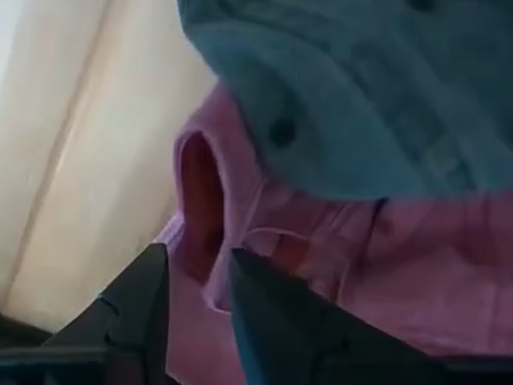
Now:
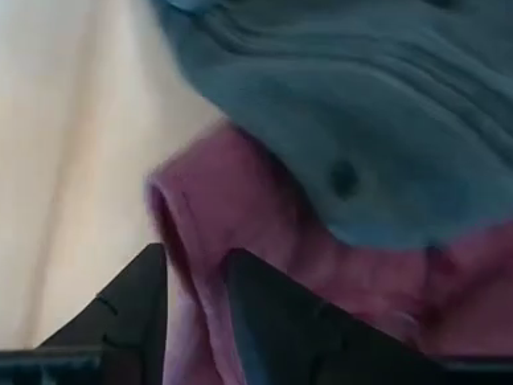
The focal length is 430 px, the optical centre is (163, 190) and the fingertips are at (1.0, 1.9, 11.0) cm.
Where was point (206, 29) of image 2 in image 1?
out of view
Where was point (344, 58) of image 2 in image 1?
[310, 38]
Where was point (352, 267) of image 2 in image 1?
[302, 203]
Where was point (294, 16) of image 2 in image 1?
out of view
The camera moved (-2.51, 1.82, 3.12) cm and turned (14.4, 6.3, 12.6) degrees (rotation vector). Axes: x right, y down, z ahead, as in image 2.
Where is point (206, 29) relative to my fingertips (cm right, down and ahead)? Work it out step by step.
Match in image 1: out of view, so can't triangulate
Depth by eye ≈ 12.8 cm
Right of the camera = (x − centre x) × depth ÷ focal length = (206 − 163) × 12.8 ÷ 430 = 1.3 cm
Down from the camera = (y − centre y) × depth ÷ focal length = (29 − 190) × 12.8 ÷ 430 = -4.8 cm
Offset = (right, down, depth) − fingertips = (1.3, -4.8, 12.8) − (1.0, 1.9, 11.0) = (0.3, -6.7, 1.8) cm
Between the fingers? no
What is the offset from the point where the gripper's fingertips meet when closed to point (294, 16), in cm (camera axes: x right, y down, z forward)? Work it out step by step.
Match in image 1: out of view, so can't triangulate
Depth by eye ≈ 12.6 cm
Right of the camera = (x − centre x) × depth ÷ focal length = (294 − 163) × 12.6 ÷ 430 = 3.8 cm
Down from the camera = (y − centre y) × depth ÷ focal length = (16 − 190) × 12.6 ÷ 430 = -5.1 cm
Offset = (right, down, depth) − fingertips = (3.8, -5.1, 12.6) − (1.0, 1.9, 11.0) = (2.8, -7.0, 1.6) cm
Between the fingers? no
